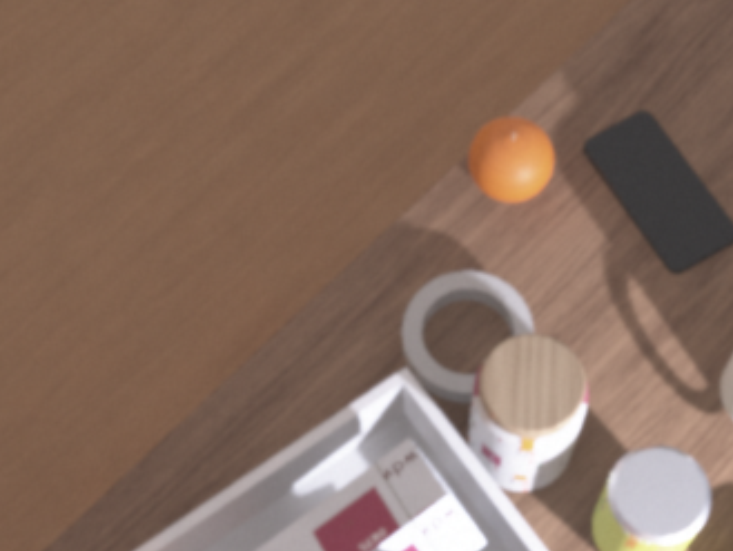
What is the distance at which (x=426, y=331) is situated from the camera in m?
1.171

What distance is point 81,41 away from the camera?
2.261 meters

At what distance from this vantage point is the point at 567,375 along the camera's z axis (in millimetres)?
996

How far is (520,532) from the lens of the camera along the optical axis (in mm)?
1022

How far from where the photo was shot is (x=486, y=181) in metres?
1.177
